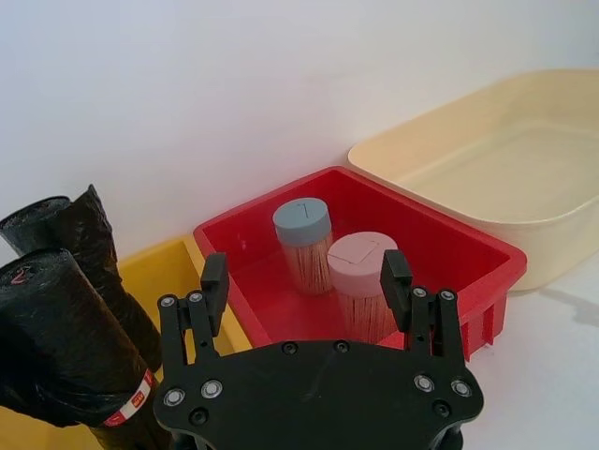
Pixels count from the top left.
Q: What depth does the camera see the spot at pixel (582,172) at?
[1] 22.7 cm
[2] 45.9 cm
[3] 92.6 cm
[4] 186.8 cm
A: 2
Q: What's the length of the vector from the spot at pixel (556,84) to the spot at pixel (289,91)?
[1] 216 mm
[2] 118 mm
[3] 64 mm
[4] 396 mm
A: 4
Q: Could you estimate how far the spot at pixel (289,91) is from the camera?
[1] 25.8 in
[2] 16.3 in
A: 2
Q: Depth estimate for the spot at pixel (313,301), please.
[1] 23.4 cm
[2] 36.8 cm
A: 2
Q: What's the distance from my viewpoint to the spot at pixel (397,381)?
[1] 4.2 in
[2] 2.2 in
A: 1
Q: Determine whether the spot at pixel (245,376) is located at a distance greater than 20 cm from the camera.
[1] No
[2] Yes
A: 1
